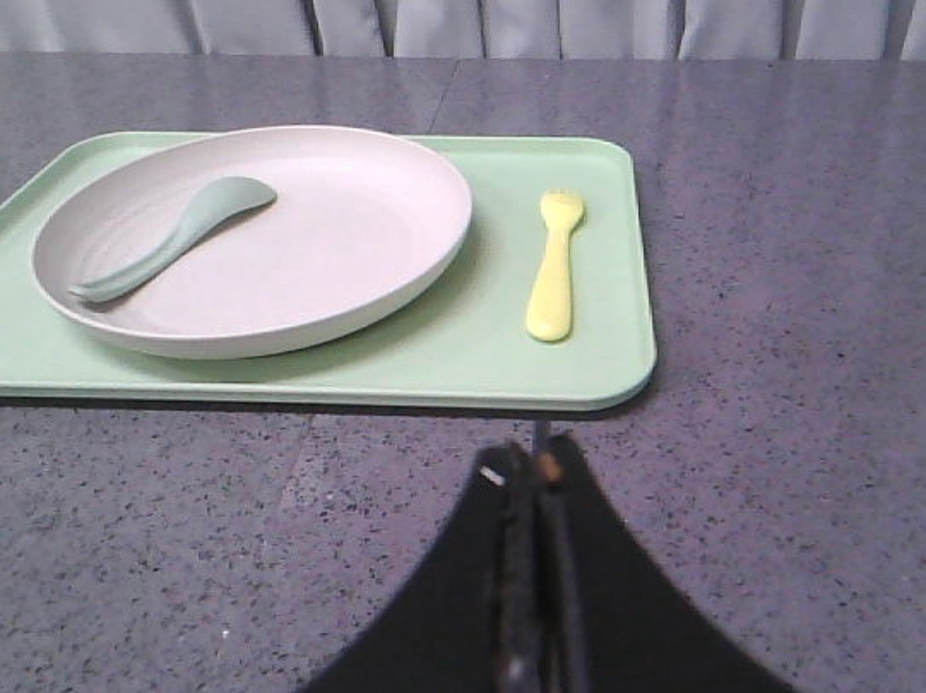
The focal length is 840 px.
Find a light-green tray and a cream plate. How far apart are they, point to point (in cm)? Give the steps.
Light-green tray: pixel (456, 349), depth ≈ 40.1 cm
Cream plate: pixel (368, 219), depth ≈ 50.4 cm
Offset in the image plane ≈ 9.1 cm
Depth offset = 50.4 - 40.1 = 10.3 cm
Distance = √(offset in the image plane² + depth offset²) = √(9.1² + 10.3²) = 13.7 cm
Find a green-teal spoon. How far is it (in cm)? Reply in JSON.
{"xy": [223, 199], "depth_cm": 49.5}
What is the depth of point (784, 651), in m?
0.271
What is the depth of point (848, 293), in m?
0.437
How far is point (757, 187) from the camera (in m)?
0.538
